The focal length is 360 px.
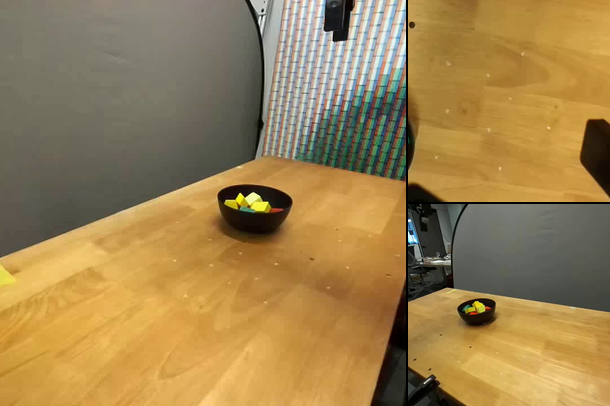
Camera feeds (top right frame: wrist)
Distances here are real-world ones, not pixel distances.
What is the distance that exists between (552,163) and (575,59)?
0.170 m

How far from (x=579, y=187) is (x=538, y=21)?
0.928 ft

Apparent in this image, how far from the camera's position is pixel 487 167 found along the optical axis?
1.913ft

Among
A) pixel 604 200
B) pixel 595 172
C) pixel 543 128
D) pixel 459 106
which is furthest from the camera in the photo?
pixel 604 200

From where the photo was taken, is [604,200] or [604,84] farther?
[604,200]

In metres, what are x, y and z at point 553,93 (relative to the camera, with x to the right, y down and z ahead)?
(0.064, -0.012, 0.580)

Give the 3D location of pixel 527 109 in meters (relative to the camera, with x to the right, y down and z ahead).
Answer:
(0.026, 0.012, 0.576)

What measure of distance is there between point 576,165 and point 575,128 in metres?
0.063

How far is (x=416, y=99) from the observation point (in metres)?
0.522

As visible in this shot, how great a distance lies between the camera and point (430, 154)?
1.807ft

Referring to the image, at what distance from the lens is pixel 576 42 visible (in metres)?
0.569

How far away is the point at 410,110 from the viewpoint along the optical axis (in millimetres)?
524

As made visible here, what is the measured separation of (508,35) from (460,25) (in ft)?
0.237

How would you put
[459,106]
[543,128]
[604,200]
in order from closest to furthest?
1. [459,106]
2. [543,128]
3. [604,200]

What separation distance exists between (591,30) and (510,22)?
12.2 cm

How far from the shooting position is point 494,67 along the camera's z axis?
0.544 metres

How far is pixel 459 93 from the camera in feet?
1.768

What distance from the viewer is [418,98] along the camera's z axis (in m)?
0.523

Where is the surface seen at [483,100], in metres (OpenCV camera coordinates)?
(-0.039, -0.001, 0.552)

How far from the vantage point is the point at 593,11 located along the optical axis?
1.844 feet

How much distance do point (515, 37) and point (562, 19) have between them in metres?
0.072

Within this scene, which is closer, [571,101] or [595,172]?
[595,172]

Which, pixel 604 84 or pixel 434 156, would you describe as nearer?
pixel 434 156
